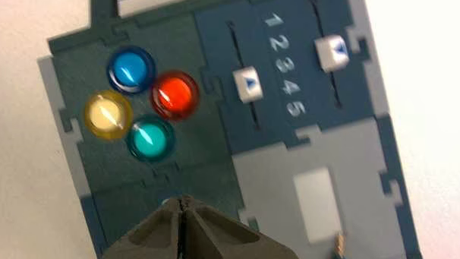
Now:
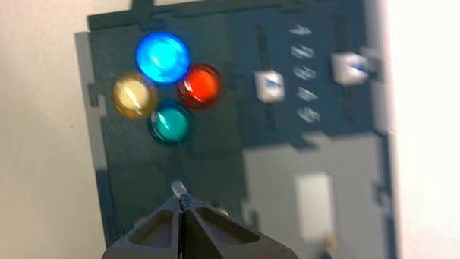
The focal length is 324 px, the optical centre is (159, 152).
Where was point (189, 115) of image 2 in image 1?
[168, 128]
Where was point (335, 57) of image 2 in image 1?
[317, 42]
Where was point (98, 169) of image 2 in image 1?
[82, 197]
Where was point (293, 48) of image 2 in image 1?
[272, 40]
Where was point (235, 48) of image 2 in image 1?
[207, 49]
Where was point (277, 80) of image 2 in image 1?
[255, 76]
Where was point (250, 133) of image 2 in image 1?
[237, 137]
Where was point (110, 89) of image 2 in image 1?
[82, 112]
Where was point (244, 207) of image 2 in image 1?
[242, 215]
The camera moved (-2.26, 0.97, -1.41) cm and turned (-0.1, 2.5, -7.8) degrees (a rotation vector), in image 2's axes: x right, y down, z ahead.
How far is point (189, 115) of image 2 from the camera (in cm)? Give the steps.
Match in image 1: (168, 128)
Lens distortion: small
Corrected for the turn = (168, 128) rotated by (0.1, -2.5, 7.8) degrees = (157, 128)
Parallax in x = 157 - 189 = -32 px
Pixels from centre = 157 - 159 = -2 px
Depth = (focal length * move right - pixels from centre * move ahead) / parallax = (324 * (-2.26) - (-2) * (-1.41)) / (-32) = (-732.24 - 2.82) / (-32) = -735.06 / (-32) = 23.0 cm
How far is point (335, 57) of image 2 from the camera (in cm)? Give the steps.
Match in image 1: (317, 42)
Lens distortion: small
Corrected for the turn = (317, 42) rotated by (0.1, -2.5, 7.8) degrees = (313, 65)
Parallax in x = 313 - 335 = -22 px
Pixels from centre = 313 - 159 = 154 px
Depth = (focal length * move right - pixels from centre * move ahead) / parallax = (324 * (-2.26) - 154 * (-1.41)) / (-22) = (-732.24 - (-217.14)) / (-22) = -515.1 / (-22) = 23.4 cm
